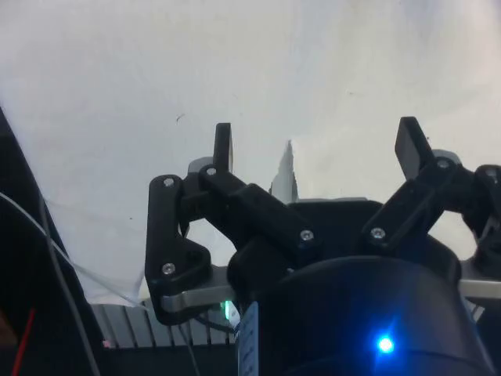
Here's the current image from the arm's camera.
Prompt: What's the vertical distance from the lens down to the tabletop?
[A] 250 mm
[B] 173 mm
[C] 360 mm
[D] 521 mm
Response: [D] 521 mm

